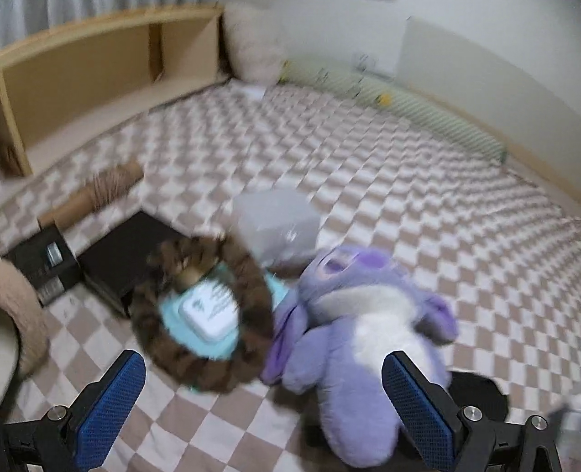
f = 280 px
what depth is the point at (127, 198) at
approx. 15.7 inches
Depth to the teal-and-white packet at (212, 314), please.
approx. 10.5 inches
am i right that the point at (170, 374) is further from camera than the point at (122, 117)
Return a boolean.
false
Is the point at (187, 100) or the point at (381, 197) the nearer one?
the point at (381, 197)
